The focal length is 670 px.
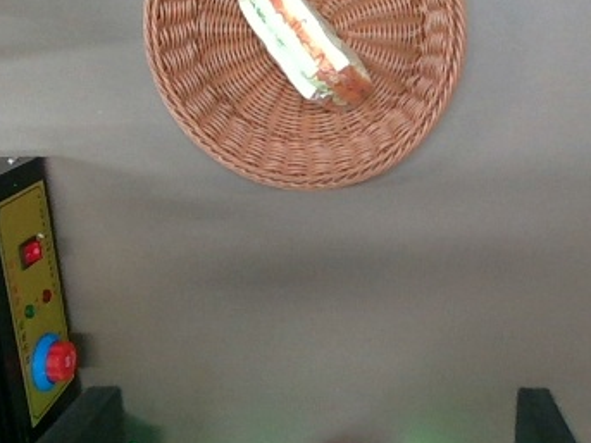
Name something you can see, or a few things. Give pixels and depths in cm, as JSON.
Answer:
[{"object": "sandwich", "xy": [305, 37], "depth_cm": 55.8}]

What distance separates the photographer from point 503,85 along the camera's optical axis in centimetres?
64.6

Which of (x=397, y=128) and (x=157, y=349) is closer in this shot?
(x=397, y=128)

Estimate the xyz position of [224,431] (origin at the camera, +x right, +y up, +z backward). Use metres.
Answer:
(-0.080, -0.247, -0.816)

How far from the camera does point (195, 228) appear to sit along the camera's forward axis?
29.01 inches

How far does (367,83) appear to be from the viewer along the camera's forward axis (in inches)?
23.89

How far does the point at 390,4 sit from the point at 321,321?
35.0cm

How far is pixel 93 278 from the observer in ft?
2.530

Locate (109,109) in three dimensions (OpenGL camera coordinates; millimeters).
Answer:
(-188, 116, -706)

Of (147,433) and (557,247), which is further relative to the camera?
(147,433)

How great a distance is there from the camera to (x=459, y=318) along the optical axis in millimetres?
733

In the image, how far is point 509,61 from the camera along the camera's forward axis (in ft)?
2.091

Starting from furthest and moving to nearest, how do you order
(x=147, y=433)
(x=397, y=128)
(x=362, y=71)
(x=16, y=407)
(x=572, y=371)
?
1. (x=147, y=433)
2. (x=572, y=371)
3. (x=16, y=407)
4. (x=397, y=128)
5. (x=362, y=71)

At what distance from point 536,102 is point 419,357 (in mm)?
311

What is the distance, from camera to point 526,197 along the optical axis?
26.75 inches

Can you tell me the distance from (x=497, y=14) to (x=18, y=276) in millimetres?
526

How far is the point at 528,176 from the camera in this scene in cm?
67.2

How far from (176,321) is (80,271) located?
11.8 centimetres
